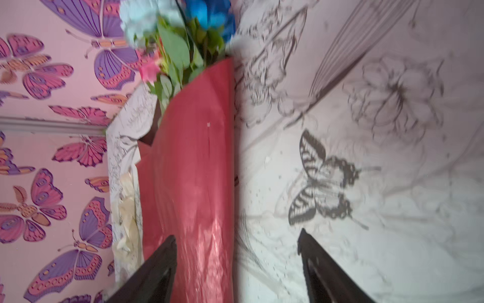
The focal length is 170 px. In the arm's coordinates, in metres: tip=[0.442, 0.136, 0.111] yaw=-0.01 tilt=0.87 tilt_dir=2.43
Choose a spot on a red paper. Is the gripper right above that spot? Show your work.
Red paper: pixel (187, 164)
Spot straight below the gripper: (303, 205)
Gap right in the picture ≈ -0.116 m
Gap up in the picture ≈ 0.037 m
Picture right, in the arm's axes = (cos(yaw), sin(yaw)) = (cos(-0.01), sin(-0.01)) = (1.000, -0.010)
Picture up, in the arm's axes = (-sin(yaw), cos(yaw)) = (0.010, 1.000)
Move = gap right * picture right + gap up * picture up = -0.116 * (1.000, -0.010) + 0.037 * (0.010, 1.000) = (-0.116, 0.038) m
Goal = tip + move = (0.442, 0.136) + (-0.116, 0.038) = (0.326, 0.174) m
Distance to move = sqrt((-0.116)^2 + 0.038^2) = 0.122 m
Lined up (within 0.02 m)? 0.122 >= 0.02, so no
